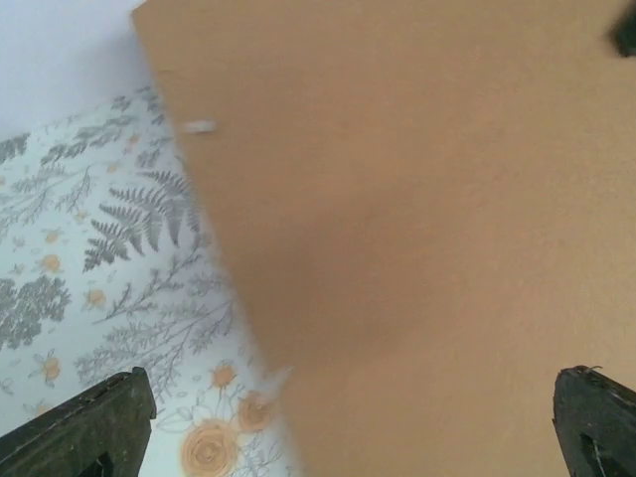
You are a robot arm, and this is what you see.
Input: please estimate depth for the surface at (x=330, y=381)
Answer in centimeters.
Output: Roughly 23.4 cm from the viewpoint.
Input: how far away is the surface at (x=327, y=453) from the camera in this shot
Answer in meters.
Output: The surface at (x=327, y=453) sits about 0.227 m away.
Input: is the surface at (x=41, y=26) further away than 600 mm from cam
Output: No.
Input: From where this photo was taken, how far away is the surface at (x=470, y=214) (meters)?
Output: It's about 0.233 m away.
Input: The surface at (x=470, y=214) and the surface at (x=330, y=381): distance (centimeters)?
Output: Roughly 11.9 cm in a straight line.
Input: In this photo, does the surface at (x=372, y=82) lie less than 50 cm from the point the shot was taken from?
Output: Yes.
